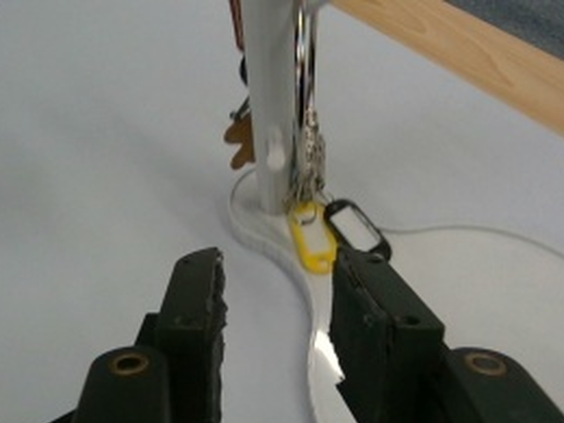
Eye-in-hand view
Question: I'd like the distance from the camera to the yellow key tag at pixel 313,237.
Answer: 27.2 cm

Question: Give your best guess for how wide the yellow key tag at pixel 313,237 is.
Answer: 2.1 cm

